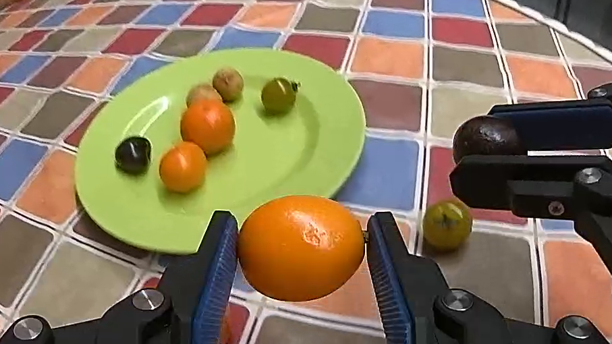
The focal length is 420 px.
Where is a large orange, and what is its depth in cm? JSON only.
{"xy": [300, 244], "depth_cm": 10.7}
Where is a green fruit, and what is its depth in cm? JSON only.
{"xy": [278, 95], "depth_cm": 31.7}
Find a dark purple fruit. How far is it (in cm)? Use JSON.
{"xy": [484, 135], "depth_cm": 13.7}
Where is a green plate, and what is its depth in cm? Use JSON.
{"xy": [308, 150], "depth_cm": 28.9}
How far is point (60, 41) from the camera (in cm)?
51.2
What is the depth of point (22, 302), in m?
0.205
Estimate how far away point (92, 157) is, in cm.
28.4
